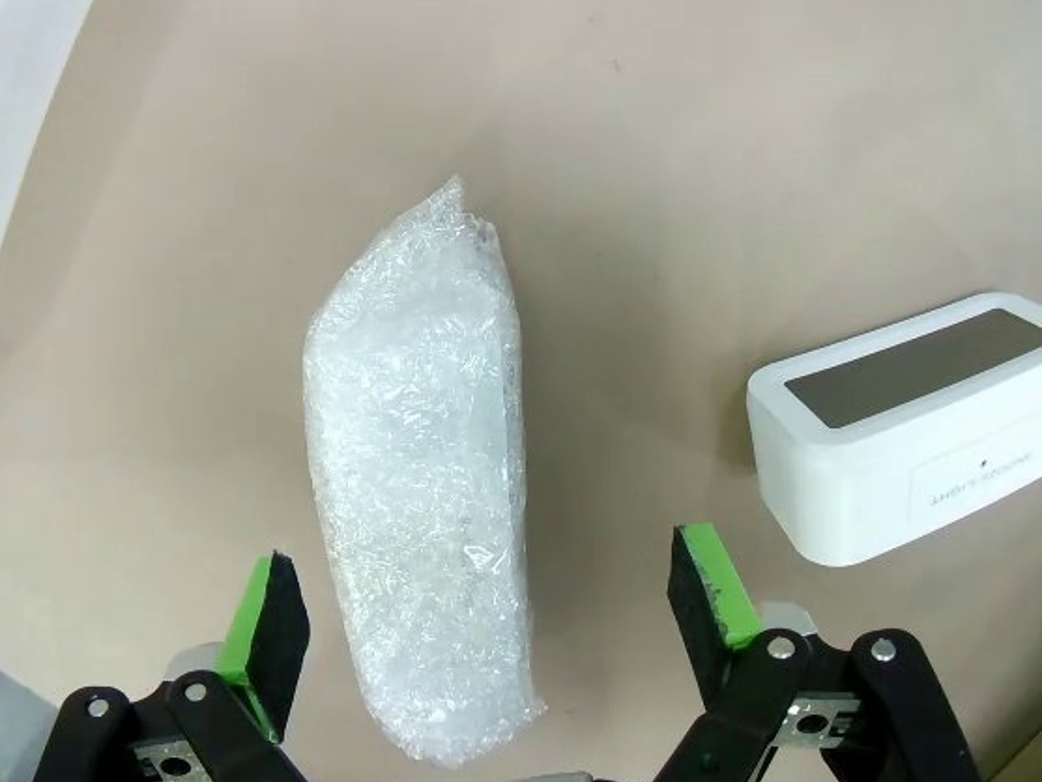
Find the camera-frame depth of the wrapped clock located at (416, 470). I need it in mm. 171 millimeters.
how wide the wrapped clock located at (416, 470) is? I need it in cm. 5.8 centimeters.
